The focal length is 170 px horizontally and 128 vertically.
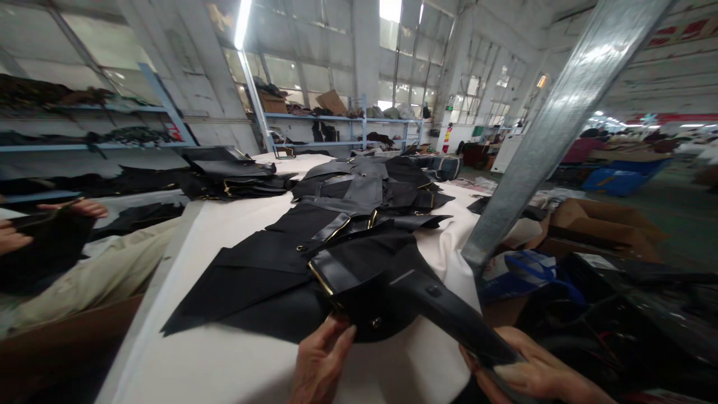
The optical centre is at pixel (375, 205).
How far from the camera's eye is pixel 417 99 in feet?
15.48

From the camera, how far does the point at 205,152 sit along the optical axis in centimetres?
87.3

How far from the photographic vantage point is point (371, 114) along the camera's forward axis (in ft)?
11.75

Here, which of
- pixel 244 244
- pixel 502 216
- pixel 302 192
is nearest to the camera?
pixel 502 216

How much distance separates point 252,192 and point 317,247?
2.269 feet

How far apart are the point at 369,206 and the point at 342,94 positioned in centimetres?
452.6

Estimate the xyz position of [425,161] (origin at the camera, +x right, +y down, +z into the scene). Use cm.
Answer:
(61.7, -71.1, 213.0)

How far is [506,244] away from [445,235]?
0.74 metres

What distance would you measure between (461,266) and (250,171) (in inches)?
44.10

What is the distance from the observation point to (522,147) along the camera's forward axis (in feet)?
0.89

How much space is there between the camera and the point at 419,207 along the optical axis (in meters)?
0.66

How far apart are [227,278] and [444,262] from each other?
19.29 inches

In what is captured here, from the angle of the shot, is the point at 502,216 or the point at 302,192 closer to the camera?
the point at 502,216

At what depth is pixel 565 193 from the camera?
1838 mm

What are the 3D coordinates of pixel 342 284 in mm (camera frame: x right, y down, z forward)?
(-54, 171, 285)

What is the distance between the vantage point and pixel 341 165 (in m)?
0.85

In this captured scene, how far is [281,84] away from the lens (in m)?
3.04

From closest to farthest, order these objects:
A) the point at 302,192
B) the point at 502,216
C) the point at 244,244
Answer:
the point at 502,216 < the point at 244,244 < the point at 302,192

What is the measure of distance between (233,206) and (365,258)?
753mm

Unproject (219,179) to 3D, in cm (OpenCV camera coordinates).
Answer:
(-73.7, -16.6, 82.5)

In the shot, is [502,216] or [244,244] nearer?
[502,216]

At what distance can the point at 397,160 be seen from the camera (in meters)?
0.88
